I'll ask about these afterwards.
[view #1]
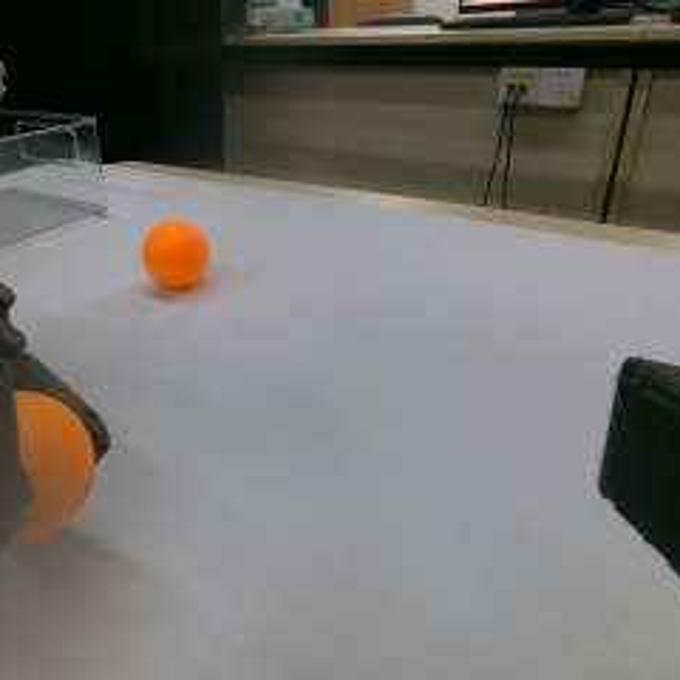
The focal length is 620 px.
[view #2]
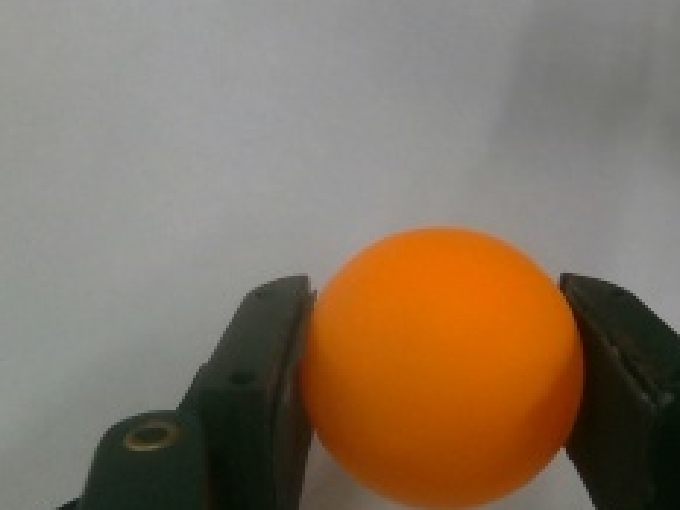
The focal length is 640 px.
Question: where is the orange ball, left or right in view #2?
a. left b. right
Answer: b.

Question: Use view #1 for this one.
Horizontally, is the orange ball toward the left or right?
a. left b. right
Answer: a.

